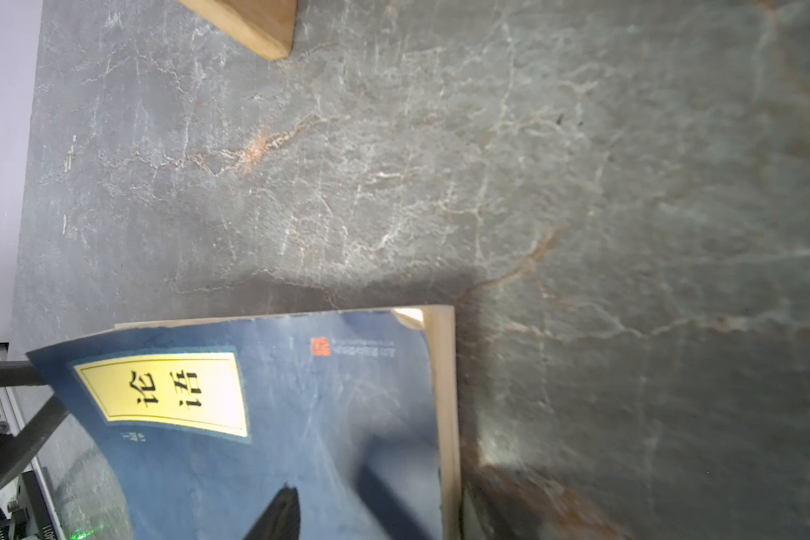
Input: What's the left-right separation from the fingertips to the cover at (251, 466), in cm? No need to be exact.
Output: 5 cm to the left to line up with the cover at (251, 466).
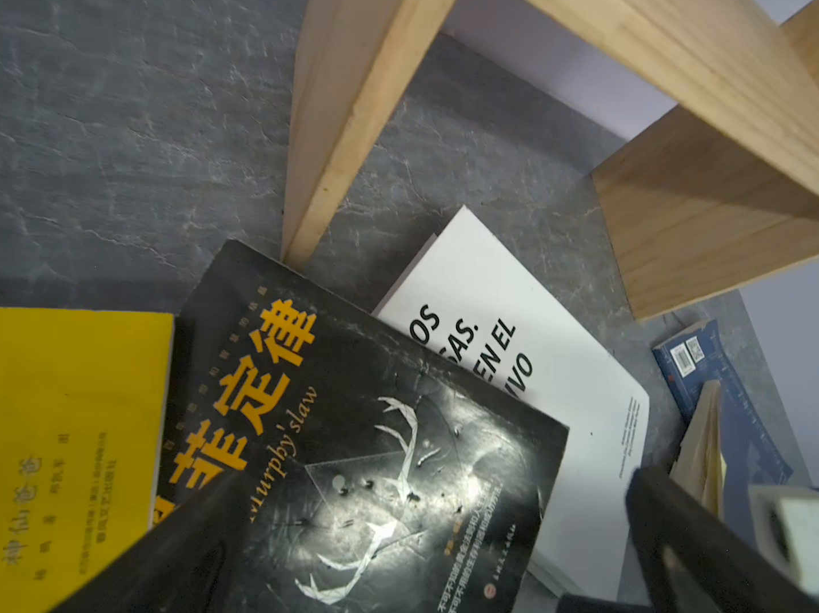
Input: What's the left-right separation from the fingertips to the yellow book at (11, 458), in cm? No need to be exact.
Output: 17 cm to the left to line up with the yellow book at (11, 458).
